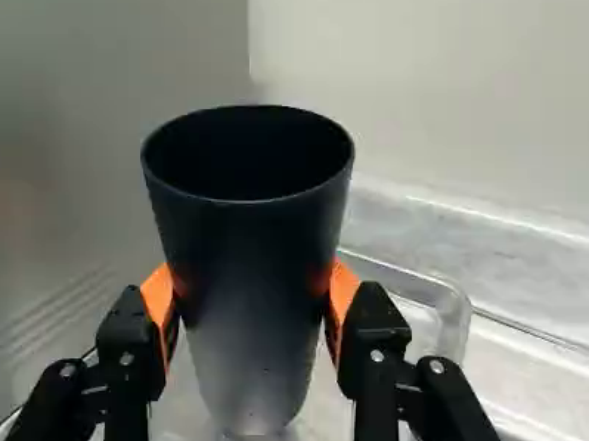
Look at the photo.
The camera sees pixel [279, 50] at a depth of 386 millimetres.
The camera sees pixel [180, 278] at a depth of 116 millimetres.
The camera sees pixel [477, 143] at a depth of 345 millimetres.
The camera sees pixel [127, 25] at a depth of 204 millimetres.
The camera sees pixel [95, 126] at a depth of 202 millimetres.
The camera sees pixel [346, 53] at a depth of 357 millimetres.
